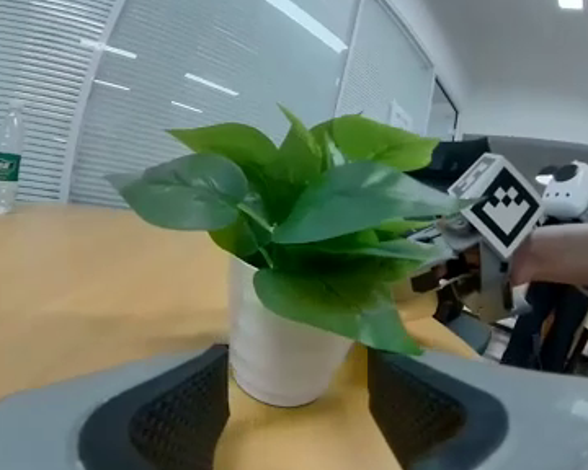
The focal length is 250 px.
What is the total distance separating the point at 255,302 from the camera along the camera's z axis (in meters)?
0.131

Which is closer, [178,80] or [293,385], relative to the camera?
[293,385]

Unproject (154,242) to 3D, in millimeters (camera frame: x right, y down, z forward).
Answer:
(-275, 16, 452)

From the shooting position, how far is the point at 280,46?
975 millimetres

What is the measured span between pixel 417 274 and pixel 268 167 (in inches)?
6.61

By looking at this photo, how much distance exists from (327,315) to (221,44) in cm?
112.2

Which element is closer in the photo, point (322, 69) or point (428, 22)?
point (322, 69)

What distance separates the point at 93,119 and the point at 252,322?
0.916m

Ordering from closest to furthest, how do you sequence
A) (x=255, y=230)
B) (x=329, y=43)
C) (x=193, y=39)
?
(x=255, y=230) → (x=193, y=39) → (x=329, y=43)

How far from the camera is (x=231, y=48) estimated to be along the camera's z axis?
0.850 m

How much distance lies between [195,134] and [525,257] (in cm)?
32.0

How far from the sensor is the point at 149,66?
695mm

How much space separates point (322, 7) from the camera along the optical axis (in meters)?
1.043

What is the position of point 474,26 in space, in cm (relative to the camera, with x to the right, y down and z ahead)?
(241.7, -281.4, 221.3)

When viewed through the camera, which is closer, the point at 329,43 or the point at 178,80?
the point at 178,80

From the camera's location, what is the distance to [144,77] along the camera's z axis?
69.8 centimetres

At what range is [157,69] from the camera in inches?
28.17

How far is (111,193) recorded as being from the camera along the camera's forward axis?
0.740m

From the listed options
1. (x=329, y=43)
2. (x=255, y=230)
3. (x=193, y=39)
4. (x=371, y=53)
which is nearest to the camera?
(x=255, y=230)

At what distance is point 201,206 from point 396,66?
205.4 cm

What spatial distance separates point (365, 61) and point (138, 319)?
1739 millimetres

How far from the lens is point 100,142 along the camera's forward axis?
0.675 m

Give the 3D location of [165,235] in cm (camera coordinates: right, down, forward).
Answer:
(-28.5, 0.3, 51.6)
